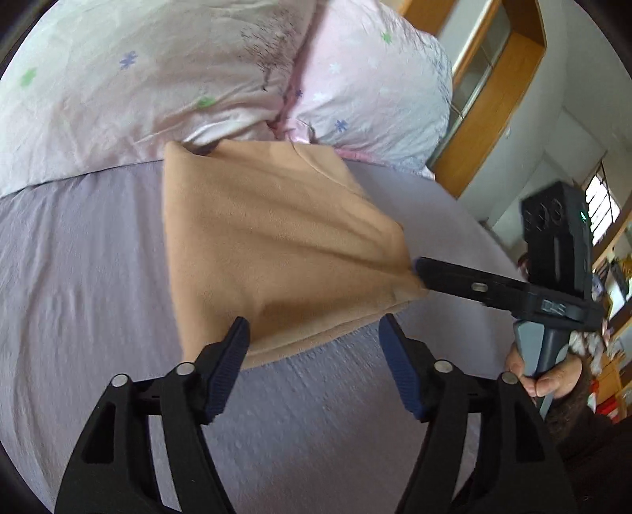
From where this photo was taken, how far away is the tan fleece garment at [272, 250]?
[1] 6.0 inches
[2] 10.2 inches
1
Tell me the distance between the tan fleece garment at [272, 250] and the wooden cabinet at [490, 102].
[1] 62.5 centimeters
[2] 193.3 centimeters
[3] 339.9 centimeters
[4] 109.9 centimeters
2
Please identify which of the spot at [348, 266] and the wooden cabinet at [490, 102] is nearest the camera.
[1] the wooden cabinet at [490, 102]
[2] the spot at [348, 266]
2
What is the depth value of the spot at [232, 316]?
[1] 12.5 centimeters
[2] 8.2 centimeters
1
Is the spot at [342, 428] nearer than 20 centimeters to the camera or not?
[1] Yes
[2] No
1
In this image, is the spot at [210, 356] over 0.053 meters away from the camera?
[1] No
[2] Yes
2
